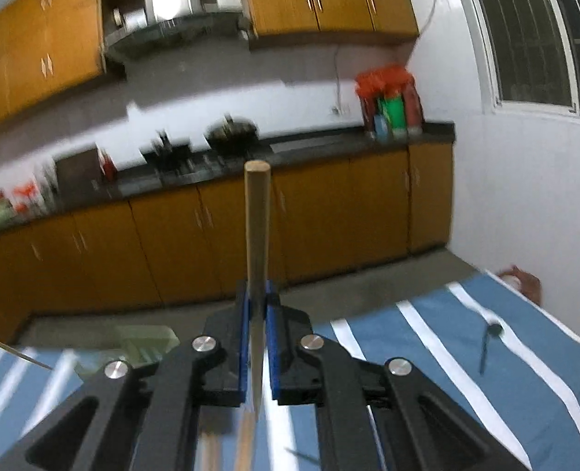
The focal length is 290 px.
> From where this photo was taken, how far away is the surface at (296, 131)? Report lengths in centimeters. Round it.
The depth is 191cm.
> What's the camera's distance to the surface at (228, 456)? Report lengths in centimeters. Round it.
I'd estimate 27cm.
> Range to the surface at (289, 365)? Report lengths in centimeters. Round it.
Around 8cm.
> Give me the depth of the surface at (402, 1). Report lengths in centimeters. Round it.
Roughly 133cm.
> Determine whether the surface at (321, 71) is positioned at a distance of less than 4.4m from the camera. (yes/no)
yes
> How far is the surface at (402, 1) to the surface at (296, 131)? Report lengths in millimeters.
Roughly 1277mm.
